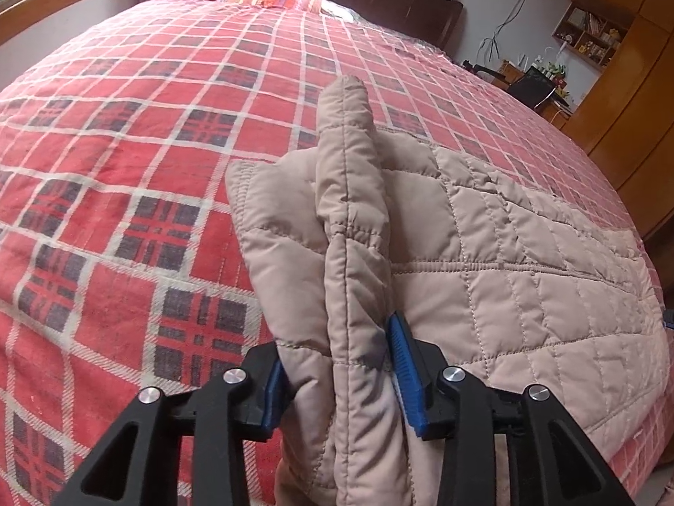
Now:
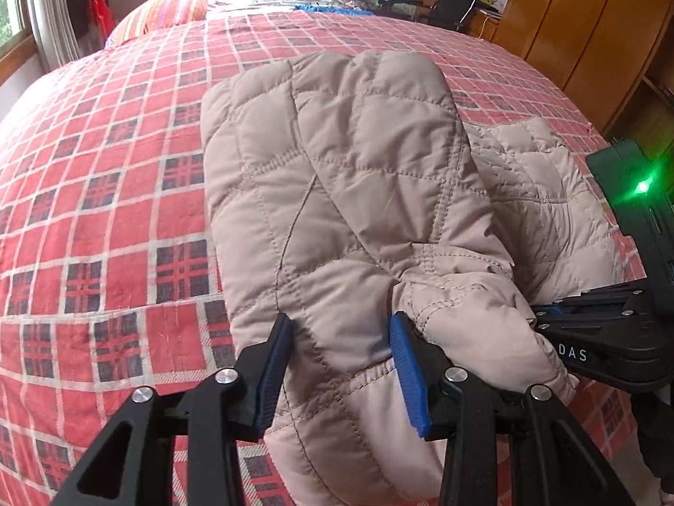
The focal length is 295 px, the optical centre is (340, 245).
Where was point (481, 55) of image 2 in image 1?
[575, 157]
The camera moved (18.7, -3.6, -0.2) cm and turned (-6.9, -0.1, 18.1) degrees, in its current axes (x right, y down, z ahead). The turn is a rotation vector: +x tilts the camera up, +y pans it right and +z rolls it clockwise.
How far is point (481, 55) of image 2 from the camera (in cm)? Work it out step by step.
Same point in image 1: (575, 157)
Lens distortion: too large to triangulate
Depth by eye ≈ 54.3 cm
